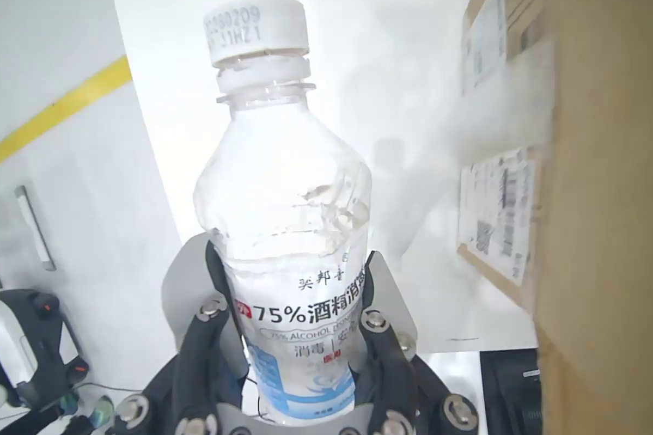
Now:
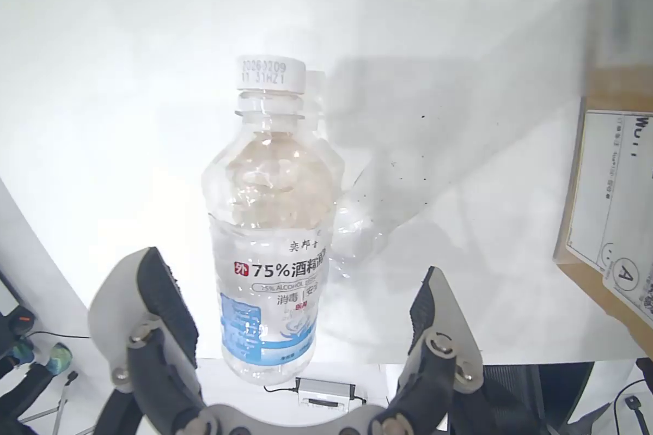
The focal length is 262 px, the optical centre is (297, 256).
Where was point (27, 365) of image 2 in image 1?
[69, 417]
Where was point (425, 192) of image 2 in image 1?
[419, 234]
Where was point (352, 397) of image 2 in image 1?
out of view
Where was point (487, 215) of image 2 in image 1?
[455, 244]
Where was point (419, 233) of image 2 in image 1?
[419, 256]
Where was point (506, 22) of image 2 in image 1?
[444, 156]
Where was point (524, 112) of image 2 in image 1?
[461, 193]
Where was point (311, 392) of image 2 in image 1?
out of view
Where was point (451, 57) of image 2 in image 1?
[421, 173]
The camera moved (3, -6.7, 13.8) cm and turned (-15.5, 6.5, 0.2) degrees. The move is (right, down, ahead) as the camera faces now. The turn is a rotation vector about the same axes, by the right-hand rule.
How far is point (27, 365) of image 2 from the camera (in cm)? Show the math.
Same point in image 1: (69, 417)
Lens distortion: too large to triangulate
Depth ≈ 165.0 cm
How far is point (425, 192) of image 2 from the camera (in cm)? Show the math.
Same point in image 1: (419, 234)
Lens distortion: small
Corrected for the turn = (419, 234) rotated by (15.5, -6.5, -0.2) degrees = (390, 161)
Parallax in x = 390 - 425 = -35 px
Pixels from centre = 390 - 297 = 93 px
Depth = (focal length * move right - pixels from centre * move ahead) / parallax = (262 * 3 - 93 * 13.8) / (-35) = (786 - 1283.4) / (-35) = -497.4 / (-35) = 14.2 cm
